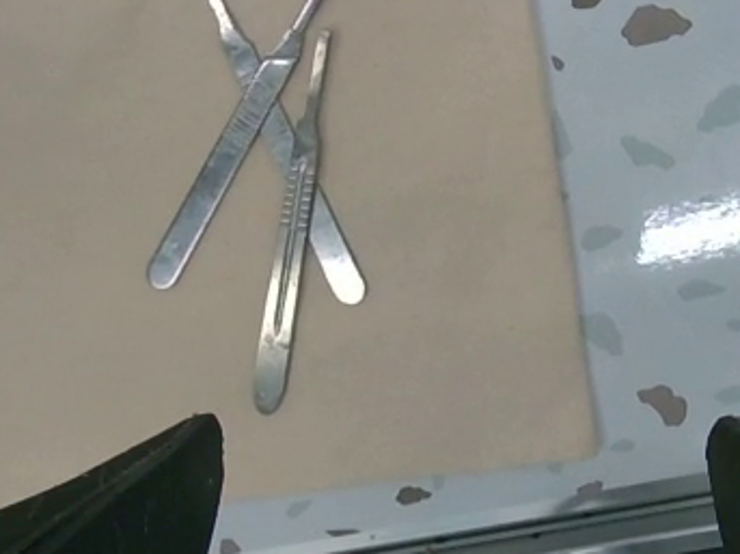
From this vantage point, how far off is the spot at (536, 531)? No need to be exact. Use a full sentence.
From the lens, the spot at (536, 531) is about 314 mm away.
How far from the camera would you say the spot at (538, 9) is? No need to be exact. Use a full sentence.
The distance between the lens and the spot at (538, 9) is 267 mm.
Estimate the true distance between the spot at (234, 139) and the spot at (538, 9). No need to be exact. Use a full sentence.
The distance of the spot at (234, 139) from the spot at (538, 9) is about 108 mm.
I'm checking: the spot at (469, 294) further than 100 mm from the camera? (yes/no)
Yes
